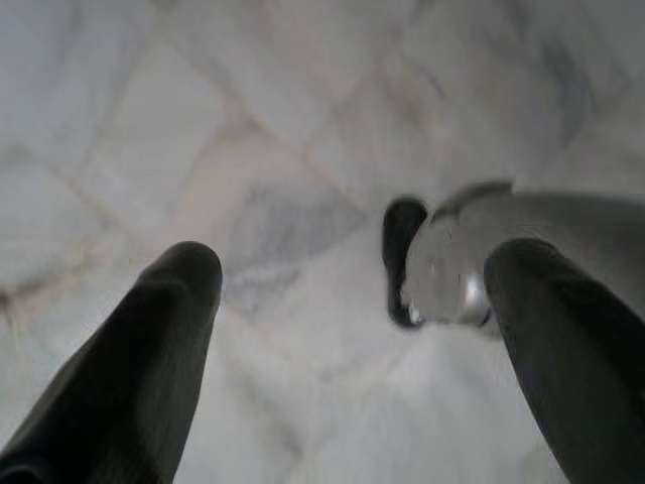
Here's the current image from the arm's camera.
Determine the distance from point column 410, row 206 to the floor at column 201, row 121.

The segment joining point column 410, row 206 and the floor at column 201, row 121 has a length of 317 millimeters.

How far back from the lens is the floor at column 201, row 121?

The scene depth at the floor at column 201, row 121 is 576 millimeters.

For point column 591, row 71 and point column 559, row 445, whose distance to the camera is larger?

Measured from the camera, the farther of point column 591, row 71 and point column 559, row 445 is point column 591, row 71.

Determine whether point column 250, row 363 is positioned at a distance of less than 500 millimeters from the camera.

no

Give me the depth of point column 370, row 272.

Measured from the camera, point column 370, row 272 is 594 millimeters away.

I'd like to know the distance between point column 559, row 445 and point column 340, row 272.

The distance separating point column 559, row 445 and point column 340, row 272 is roughly 522 millimeters.

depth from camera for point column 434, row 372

Relative to the camera, point column 434, row 372 sits at a depth of 608 millimeters.

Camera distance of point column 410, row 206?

By my estimate, point column 410, row 206 is 569 millimeters from the camera.

